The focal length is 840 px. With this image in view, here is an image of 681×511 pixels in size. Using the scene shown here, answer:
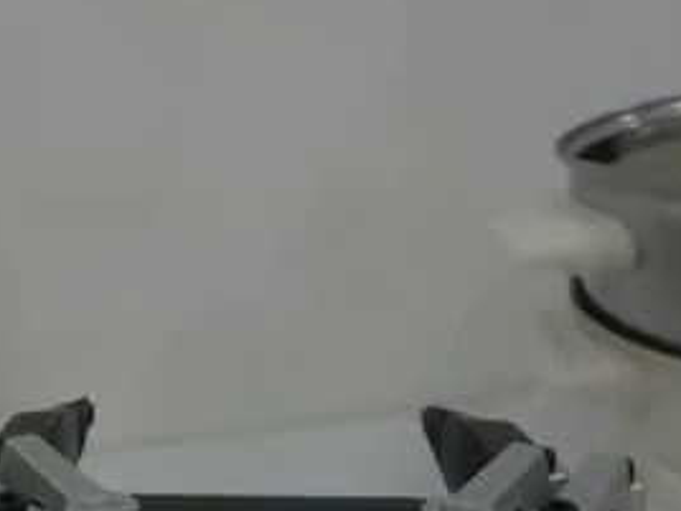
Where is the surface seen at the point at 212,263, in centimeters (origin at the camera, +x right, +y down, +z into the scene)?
(-10.3, 0.6, 65.4)

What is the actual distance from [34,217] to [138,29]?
0.173 meters

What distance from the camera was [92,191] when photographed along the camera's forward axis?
2.101ft

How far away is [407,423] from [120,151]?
11.88 inches

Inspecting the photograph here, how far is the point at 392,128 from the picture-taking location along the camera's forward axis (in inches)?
24.58

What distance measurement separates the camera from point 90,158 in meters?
0.633

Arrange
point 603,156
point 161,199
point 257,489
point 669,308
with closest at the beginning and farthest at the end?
point 669,308 < point 603,156 < point 257,489 < point 161,199

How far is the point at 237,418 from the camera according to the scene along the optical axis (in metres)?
0.685

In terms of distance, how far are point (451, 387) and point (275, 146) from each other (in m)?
0.232

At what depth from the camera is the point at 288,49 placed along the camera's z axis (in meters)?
0.610

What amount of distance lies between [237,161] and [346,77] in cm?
10.3

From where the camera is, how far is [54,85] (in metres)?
0.618

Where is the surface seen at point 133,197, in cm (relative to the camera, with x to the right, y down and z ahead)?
(-16.3, -4.6, 64.0)

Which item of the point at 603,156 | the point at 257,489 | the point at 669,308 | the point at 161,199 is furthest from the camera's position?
the point at 161,199

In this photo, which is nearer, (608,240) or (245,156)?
(608,240)

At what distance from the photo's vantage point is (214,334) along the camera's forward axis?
66.9cm

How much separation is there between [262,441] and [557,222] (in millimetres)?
365

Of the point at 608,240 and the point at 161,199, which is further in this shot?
the point at 161,199

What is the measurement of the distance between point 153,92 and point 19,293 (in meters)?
0.203

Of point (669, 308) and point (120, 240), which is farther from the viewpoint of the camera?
point (120, 240)

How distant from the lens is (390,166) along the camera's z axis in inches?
24.86

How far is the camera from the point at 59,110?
623 mm

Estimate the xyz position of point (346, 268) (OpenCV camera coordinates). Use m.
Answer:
(0.002, 0.009, 0.652)
